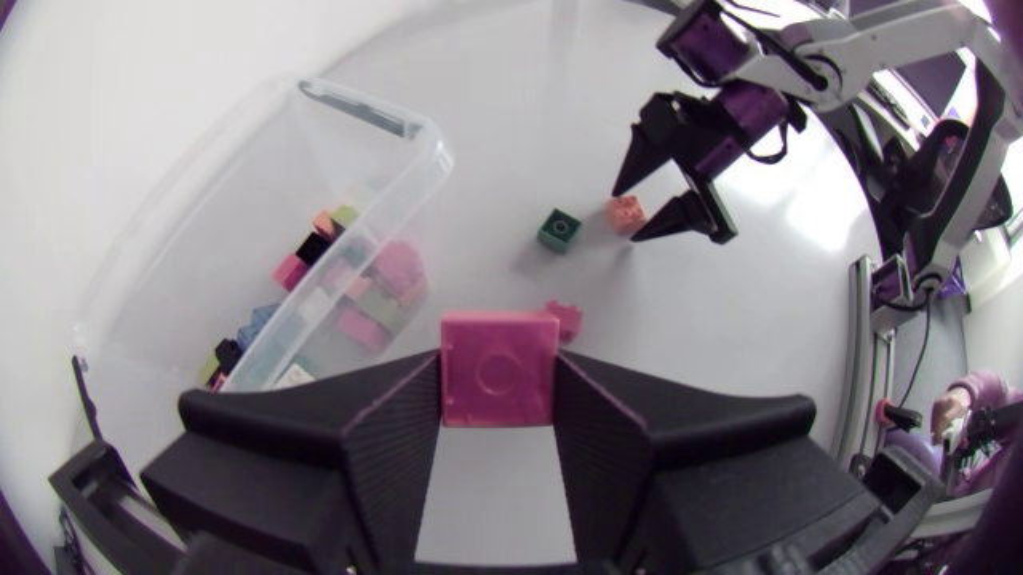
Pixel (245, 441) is 26 cm above the table.
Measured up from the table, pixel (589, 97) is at 0 cm.
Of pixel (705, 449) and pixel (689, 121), pixel (705, 449) is higher.
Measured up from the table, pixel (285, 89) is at 17 cm.
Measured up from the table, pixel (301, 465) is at 26 cm.
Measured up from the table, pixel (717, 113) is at 15 cm.
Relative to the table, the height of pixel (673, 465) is 26 cm.
